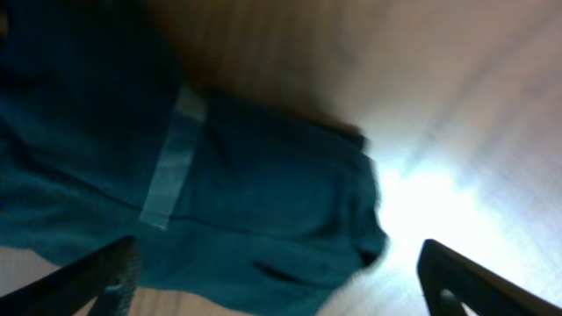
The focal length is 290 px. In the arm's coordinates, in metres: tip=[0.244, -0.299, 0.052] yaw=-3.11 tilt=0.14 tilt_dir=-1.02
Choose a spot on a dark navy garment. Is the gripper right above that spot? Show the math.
Dark navy garment: at (270, 236)
Where the gripper would land: (283, 216)
Offset right in the image ≈ -0.005 m
Offset up in the image ≈ -0.012 m
Image right, in the arm's axes = (cos(yaw), sin(yaw)) = (cos(-3.11), sin(-3.11)) = (-1.000, -0.032)
Image up, in the arm's axes = (-sin(yaw), cos(yaw)) = (0.032, -1.000)
Move = offset right × image right + offset up × image up = -0.005 × (-1.000, -0.032) + (-0.012) × (0.032, -1.000) = (0.005, 0.012) m
Target = tip + move = (0.244, -0.299) + (0.005, 0.012) = (0.249, -0.287) m
Length of the move = √(0.005² + 0.012²) = 0.013 m
Lined up (within 0.02 m)? 0.013 < 0.02, so yes
